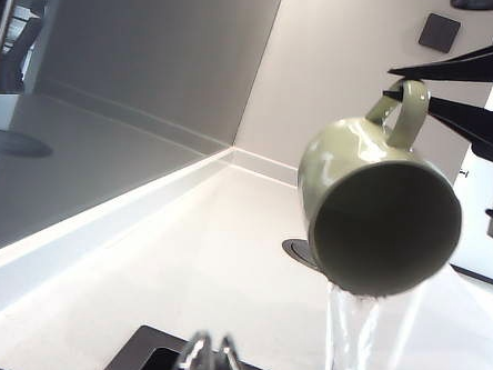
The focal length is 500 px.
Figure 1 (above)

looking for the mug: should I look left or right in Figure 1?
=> right
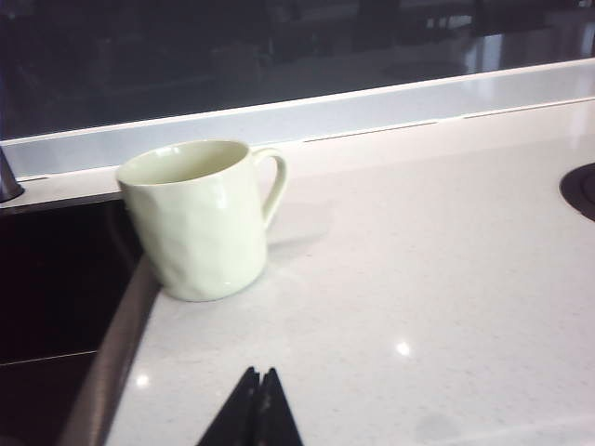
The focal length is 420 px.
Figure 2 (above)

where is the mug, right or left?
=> left
